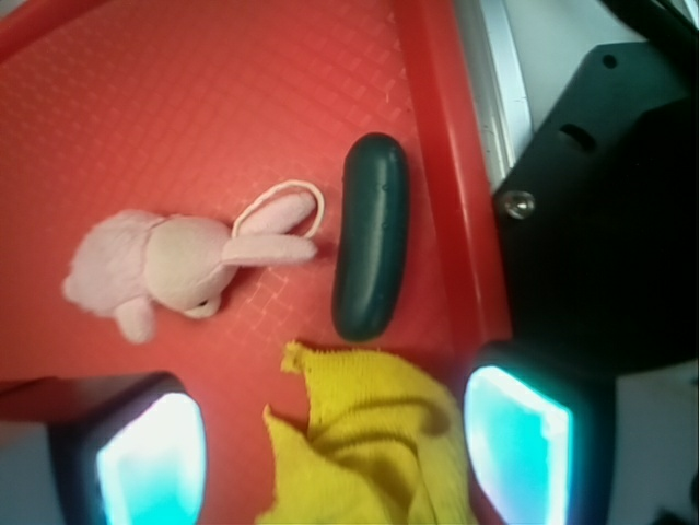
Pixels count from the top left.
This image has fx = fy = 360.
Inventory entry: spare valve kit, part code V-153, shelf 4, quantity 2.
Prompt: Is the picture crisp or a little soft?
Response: A little soft and hazy

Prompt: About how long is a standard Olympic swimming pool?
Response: A standard Olympic swimming pool is 50 metres long.

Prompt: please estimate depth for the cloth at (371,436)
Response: 5.2 inches

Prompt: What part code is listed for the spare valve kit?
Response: V-153

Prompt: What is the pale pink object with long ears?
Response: A plush bunny

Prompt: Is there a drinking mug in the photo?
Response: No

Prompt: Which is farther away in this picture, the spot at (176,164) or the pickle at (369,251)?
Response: The spot at (176,164)

